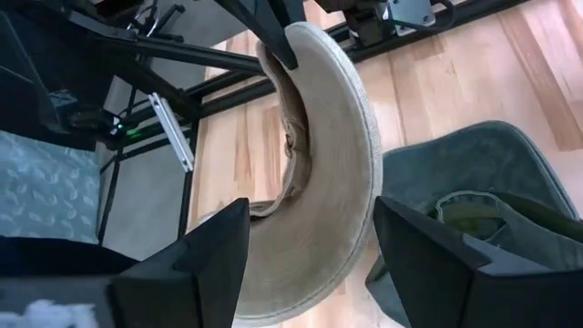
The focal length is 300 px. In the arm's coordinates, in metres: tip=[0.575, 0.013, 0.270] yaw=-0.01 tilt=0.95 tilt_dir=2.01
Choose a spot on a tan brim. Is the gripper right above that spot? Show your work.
Tan brim: at (342, 173)
Spot straight below the gripper: (342, 227)
Gap right in the picture ≈ 0.001 m
Gap up in the picture ≈ 0.025 m
Picture right, in the arm's axes = (cos(yaw), sin(yaw)) = (cos(-0.01), sin(-0.01)) = (1.000, -0.010)
Picture up, in the arm's axes = (-sin(yaw), cos(yaw)) = (0.010, 1.000)
Move = gap right × picture right + gap up × picture up = 0.001 × (1.000, -0.010) + 0.025 × (0.010, 1.000) = (0.001, 0.025) m
Target = tip + move = (0.575, 0.013) + (0.001, 0.025) = (0.576, 0.038) m
Distance to move = √(0.001² + 0.025²) = 0.025 m
Lined up (within 0.02 m)? 0.025 ≥ 0.02, so no
